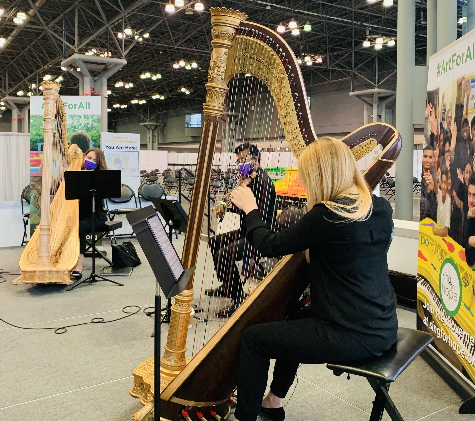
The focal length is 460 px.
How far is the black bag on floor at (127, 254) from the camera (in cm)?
491.4
